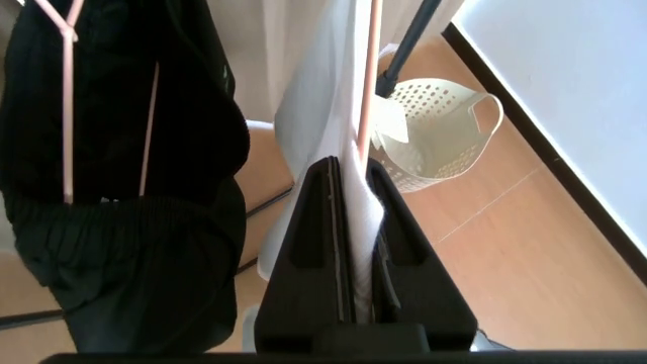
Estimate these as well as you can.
Comparing how far point [456, 56] and point [580, 338] are from the camera, the nearer is point [580, 338].
Point [620, 203] lies at roughly 1.30 m from the camera.
Point [521, 343] sits 1.23 m from the camera.
Point [555, 285] appears at a camera distance of 1.33 m.
